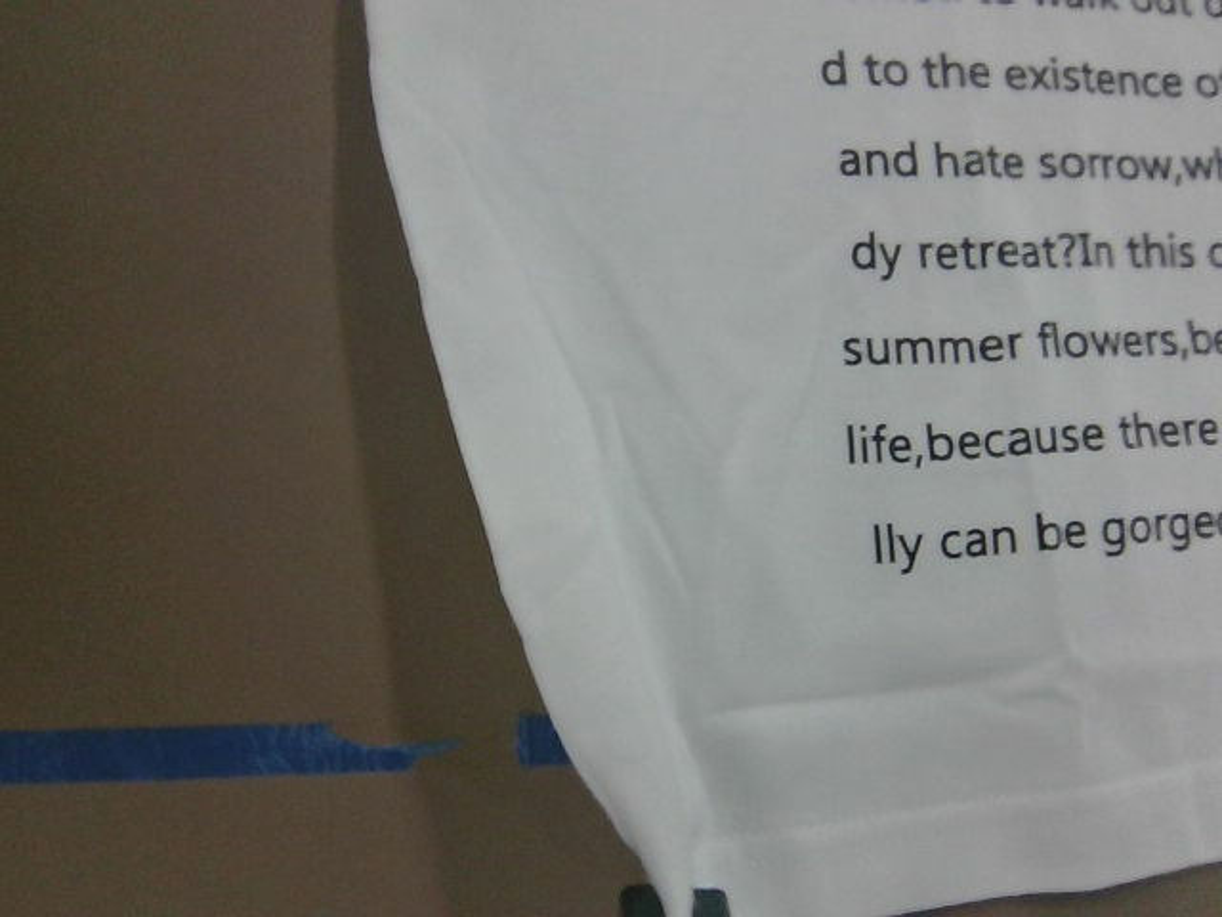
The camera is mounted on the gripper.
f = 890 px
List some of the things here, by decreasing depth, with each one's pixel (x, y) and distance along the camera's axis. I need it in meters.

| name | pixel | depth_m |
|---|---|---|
| blue tape strip | [539, 744] | 0.184 |
| blue tape strip | [289, 749] | 0.175 |

